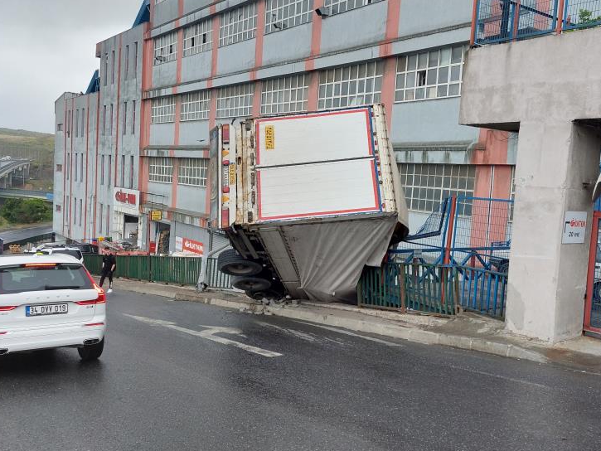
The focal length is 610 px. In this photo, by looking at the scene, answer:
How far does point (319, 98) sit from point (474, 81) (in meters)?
16.2

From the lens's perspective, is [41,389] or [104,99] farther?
[104,99]

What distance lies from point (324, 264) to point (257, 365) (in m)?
4.44

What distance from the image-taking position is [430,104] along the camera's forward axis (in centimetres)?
2046

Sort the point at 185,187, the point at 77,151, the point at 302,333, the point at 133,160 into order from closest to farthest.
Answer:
the point at 302,333 → the point at 185,187 → the point at 133,160 → the point at 77,151

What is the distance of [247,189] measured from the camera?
11846mm

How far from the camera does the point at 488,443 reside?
17.5 feet

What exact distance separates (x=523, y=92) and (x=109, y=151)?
4168 cm

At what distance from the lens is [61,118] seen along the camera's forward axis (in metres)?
59.0

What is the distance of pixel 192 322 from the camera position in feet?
40.0

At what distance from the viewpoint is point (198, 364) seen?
327 inches

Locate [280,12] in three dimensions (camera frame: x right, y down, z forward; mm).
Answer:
(-919, -9902, 28521)

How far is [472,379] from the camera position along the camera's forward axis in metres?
7.49

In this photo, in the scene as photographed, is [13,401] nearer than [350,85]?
Yes

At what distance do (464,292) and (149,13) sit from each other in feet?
120

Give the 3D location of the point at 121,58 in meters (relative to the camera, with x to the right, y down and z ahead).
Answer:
(-13.01, -12.15, 45.01)

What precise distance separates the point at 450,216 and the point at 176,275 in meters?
13.7

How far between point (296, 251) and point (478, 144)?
9.15m

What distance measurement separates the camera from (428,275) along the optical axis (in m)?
11.6

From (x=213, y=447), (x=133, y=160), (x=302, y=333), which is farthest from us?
(x=133, y=160)

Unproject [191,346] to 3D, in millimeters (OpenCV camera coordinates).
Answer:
(-1686, 1876, 9583)

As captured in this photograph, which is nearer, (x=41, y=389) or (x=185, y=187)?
(x=41, y=389)

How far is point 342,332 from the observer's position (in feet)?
35.8
